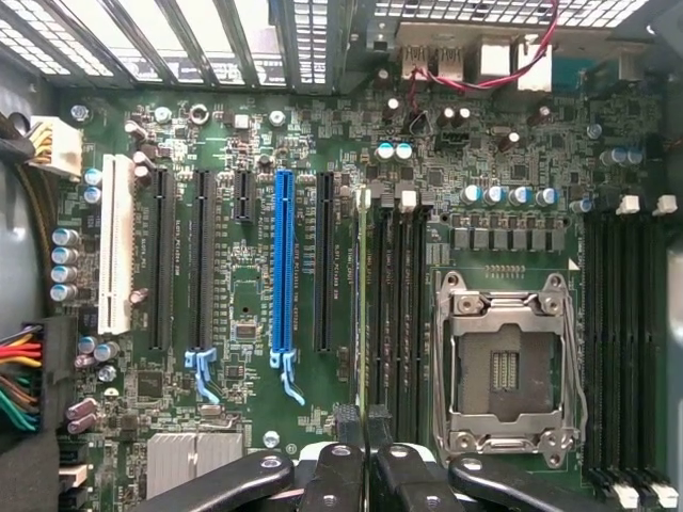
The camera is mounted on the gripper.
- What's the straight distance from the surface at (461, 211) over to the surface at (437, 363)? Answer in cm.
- 8.0 centimetres.
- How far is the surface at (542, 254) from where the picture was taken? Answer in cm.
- 22.4 centimetres.
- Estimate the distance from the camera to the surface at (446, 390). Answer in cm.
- 21.6 centimetres.
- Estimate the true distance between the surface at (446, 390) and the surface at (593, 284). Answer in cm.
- 9.7 centimetres.
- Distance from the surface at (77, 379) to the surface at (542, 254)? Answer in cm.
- 24.8 centimetres.
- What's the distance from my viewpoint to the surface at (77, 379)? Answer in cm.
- 20.8 centimetres.
